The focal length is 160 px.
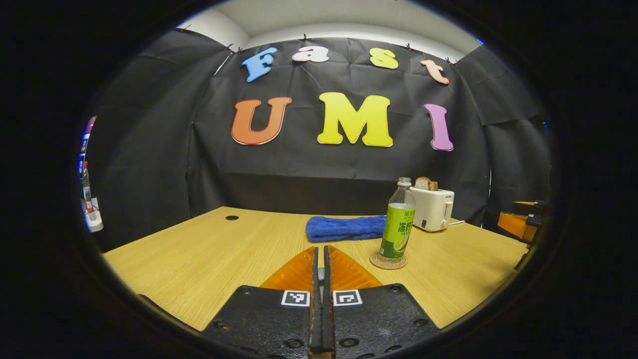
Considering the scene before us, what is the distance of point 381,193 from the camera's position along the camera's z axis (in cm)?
62.3

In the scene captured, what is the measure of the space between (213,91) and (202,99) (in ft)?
0.273

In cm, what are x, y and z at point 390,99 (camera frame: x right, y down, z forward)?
(33.5, -44.3, 59.6)

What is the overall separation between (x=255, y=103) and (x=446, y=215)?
0.961 m

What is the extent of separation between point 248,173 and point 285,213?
9.96 inches

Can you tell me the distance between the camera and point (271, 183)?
0.643 m

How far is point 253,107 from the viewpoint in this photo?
65.7 centimetres

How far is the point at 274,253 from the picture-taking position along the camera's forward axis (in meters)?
0.321

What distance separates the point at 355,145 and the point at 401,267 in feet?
1.724

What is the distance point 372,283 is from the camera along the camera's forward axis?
0.081 metres

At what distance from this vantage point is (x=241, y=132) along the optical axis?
65.6 cm

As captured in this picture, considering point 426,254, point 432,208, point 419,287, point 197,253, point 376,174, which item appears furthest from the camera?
point 376,174

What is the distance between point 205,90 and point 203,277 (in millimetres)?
1039

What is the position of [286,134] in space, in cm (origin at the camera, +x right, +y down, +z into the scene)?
(-13.5, -23.7, 64.2)

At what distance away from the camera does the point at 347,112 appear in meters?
0.619

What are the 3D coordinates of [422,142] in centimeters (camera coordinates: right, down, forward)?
(46.4, -20.8, 58.0)

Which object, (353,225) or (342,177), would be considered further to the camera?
(342,177)

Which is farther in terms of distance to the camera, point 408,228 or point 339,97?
point 339,97

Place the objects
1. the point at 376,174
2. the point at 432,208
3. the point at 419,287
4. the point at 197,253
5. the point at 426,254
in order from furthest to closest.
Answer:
1. the point at 376,174
2. the point at 432,208
3. the point at 426,254
4. the point at 197,253
5. the point at 419,287

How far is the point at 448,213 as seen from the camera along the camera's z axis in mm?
378

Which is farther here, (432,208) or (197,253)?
(432,208)

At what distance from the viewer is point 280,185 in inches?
25.29

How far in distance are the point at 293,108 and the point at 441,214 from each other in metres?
0.748
